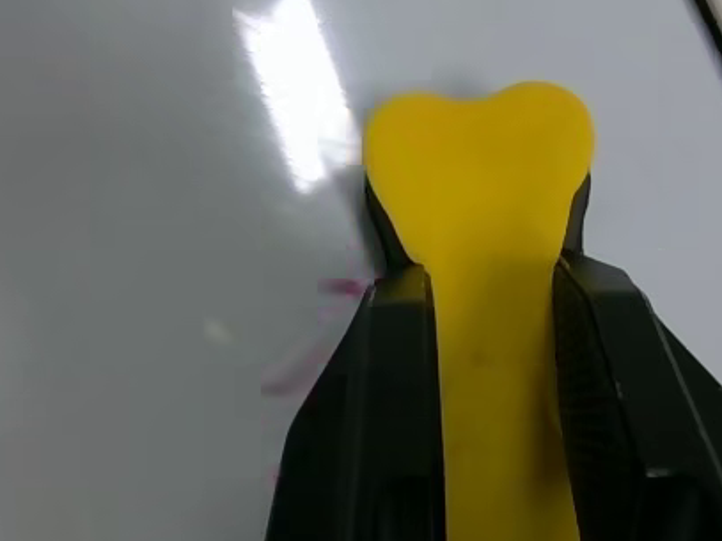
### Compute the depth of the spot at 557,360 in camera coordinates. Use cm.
9.0 centimeters

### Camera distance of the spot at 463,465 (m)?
0.090 meters

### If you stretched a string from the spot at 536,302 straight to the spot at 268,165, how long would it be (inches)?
2.0 inches

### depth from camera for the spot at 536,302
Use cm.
9.4 centimeters

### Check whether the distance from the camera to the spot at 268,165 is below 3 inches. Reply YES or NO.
NO

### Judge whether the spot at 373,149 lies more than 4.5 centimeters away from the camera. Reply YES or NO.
YES

